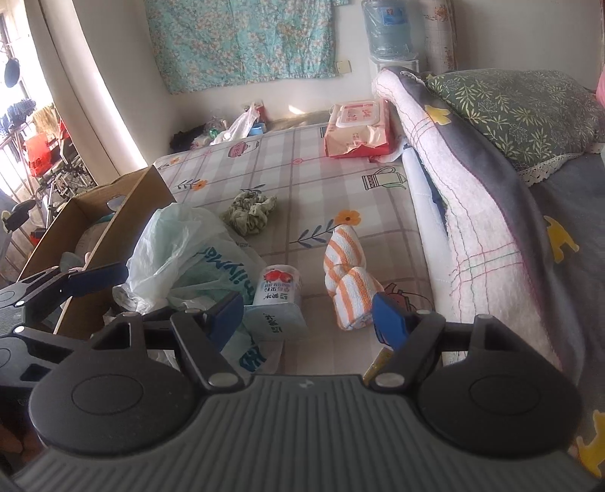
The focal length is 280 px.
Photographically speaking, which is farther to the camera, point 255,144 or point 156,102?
point 156,102

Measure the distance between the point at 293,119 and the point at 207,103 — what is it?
62.9 cm

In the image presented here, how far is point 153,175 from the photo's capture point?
0.416 meters

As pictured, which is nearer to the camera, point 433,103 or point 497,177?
point 497,177

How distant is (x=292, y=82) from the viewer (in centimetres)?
166.0

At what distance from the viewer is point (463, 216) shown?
26.5cm

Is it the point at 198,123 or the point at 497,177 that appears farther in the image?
the point at 198,123

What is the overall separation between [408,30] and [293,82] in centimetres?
80.9

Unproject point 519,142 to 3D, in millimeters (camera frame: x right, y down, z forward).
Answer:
(298, -123, 300)

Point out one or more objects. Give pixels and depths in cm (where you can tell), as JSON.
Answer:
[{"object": "open cardboard box", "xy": [113, 204]}, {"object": "green patterned scrunchie", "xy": [251, 211], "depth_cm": 38.5}, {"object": "orange-and-white striped cloth", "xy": [349, 280], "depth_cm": 25.4}, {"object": "folded white blanket", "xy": [465, 211], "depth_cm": 26.5}, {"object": "small milk carton", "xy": [278, 302], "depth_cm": 24.9}]

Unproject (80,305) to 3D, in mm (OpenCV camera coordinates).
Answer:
(-265, 88, 246)

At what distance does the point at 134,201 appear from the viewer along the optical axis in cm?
36.9

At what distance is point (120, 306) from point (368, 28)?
1641 mm

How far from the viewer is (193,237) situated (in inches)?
11.51

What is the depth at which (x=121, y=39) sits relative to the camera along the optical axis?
1.165 metres

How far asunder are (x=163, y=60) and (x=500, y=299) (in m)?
2.111

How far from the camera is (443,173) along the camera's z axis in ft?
1.024

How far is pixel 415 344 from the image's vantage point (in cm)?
7.3
